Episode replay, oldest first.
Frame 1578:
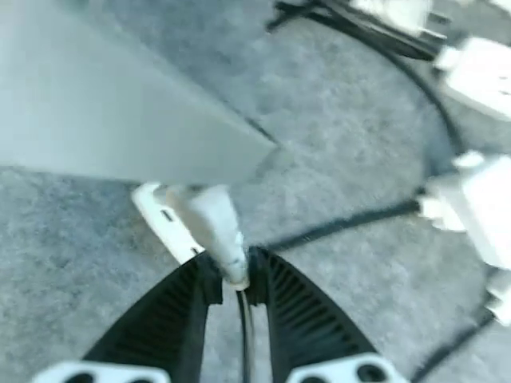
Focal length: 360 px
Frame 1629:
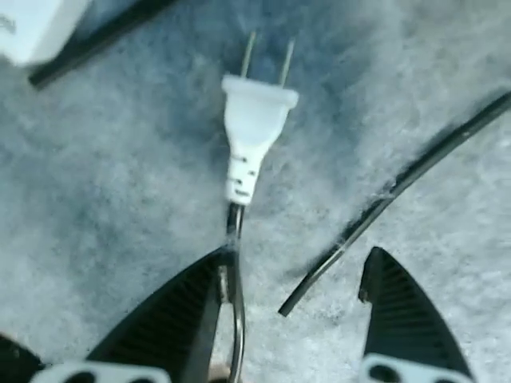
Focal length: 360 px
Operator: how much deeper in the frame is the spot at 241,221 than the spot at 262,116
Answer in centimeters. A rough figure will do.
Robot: Approx. 3 cm
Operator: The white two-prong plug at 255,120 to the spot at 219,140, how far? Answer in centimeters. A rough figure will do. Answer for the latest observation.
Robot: Approx. 2 cm
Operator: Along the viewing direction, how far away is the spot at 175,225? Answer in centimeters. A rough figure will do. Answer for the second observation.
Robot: Approx. 15 cm
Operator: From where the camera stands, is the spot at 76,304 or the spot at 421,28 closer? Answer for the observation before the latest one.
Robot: The spot at 76,304
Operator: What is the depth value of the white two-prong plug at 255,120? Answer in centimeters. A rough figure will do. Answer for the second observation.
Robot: Approx. 12 cm
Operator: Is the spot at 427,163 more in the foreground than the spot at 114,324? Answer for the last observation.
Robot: Yes
